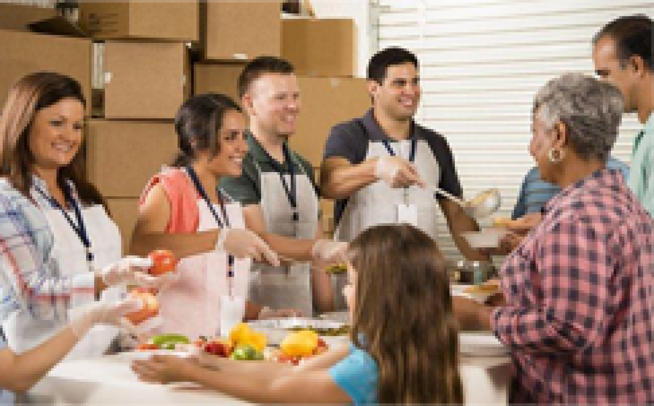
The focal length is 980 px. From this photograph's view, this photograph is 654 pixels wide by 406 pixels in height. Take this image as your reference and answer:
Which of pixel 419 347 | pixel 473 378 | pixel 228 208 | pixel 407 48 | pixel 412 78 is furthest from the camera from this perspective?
pixel 407 48

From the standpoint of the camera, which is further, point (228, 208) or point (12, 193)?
point (228, 208)

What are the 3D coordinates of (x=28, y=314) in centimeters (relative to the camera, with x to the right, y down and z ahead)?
(-72, 27, 237)

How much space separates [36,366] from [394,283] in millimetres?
808

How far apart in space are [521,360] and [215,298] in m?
1.00

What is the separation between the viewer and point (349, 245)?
2.04 m

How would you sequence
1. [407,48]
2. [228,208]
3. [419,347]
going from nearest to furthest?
[419,347]
[228,208]
[407,48]

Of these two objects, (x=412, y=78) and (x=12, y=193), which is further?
(x=412, y=78)

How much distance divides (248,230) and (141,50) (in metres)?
1.30

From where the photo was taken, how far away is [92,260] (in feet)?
8.68

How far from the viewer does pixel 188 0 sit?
397 centimetres

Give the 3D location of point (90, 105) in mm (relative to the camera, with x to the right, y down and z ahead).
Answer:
(-957, -393, 3969)

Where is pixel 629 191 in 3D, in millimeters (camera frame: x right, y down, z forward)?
(667, -25, 2166)

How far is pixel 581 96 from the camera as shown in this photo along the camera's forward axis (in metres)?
2.16

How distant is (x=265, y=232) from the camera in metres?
3.37

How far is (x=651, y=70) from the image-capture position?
125 inches

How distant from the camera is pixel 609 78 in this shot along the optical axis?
3.25 meters

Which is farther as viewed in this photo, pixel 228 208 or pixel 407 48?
pixel 407 48

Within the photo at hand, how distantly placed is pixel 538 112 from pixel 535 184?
1.65 metres

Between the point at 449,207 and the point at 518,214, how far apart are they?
0.28m

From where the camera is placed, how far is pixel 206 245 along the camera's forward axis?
2.88m

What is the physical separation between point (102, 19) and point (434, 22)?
65.0 inches

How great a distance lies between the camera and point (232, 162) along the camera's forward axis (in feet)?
10.0
